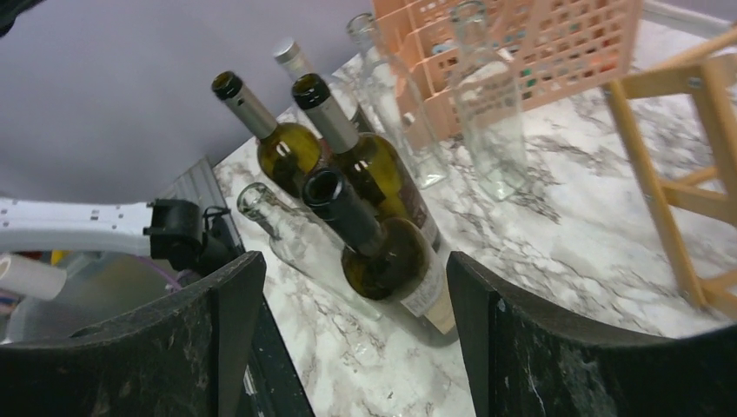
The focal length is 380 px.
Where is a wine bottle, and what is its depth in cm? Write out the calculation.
Pixel: (392, 265)
Edge pixels: (357, 292), (409, 221)
Apparent span = sqrt((409 - 357)**2 + (292 - 221)**2) = 88 px
Physical span ~ 6.8 cm
Depth = focal length * physical span / apparent span = 380 * 6.8 / 88 = 29.4 cm
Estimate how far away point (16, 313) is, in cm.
81.4
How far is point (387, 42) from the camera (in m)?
0.70
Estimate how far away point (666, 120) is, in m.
0.46
